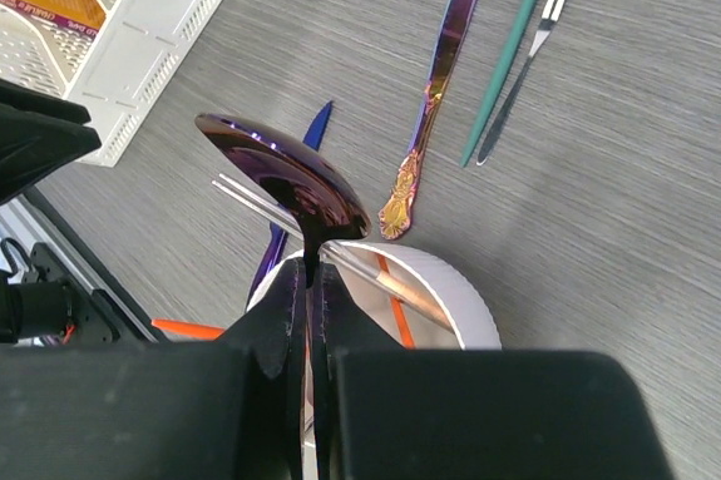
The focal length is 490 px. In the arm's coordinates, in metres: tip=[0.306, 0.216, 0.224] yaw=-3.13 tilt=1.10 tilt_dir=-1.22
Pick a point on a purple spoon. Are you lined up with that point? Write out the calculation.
Purple spoon: at (282, 176)
Going straight down, the gripper lands at: (490, 275)
Offset right in the picture ≈ 0.013 m, after correcting for the viewing angle (in raw pixels, the point is left of the landing spot)
Offset up in the picture ≈ 0.023 m
Picture right, in the arm's axes = (cos(yaw), sin(yaw)) = (cos(-3.13), sin(-3.13)) = (-1.000, -0.012)
Picture up, in the arm's axes = (-sin(yaw), cos(yaw)) = (0.012, -1.000)
Move = offset right × picture right + offset up × picture up = 0.013 × (-1.000, -0.012) + 0.023 × (0.012, -1.000) = (-0.013, -0.023) m
Target = tip + move = (0.306, 0.216) + (-0.013, -0.023) = (0.293, 0.193) m
Length of the move = √((-0.013)² + (-0.023)²) = 0.026 m
Lined up (within 0.02 m)? 0.026 ≥ 0.02, so no
